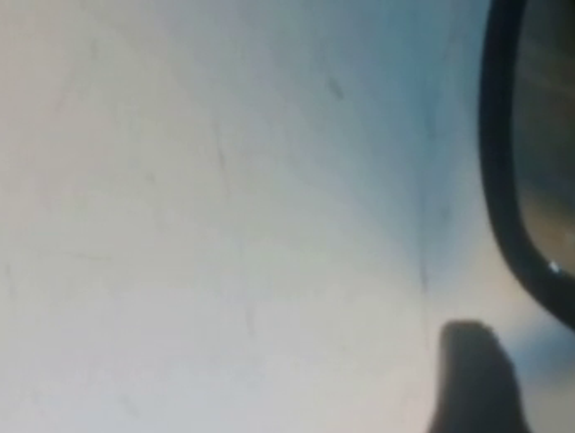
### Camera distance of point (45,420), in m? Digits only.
0.151

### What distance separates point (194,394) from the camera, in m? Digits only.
0.152

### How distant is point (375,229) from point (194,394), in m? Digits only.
0.038

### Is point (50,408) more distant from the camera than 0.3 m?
no

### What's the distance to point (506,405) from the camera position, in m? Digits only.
0.094

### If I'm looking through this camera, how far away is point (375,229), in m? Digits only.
0.140

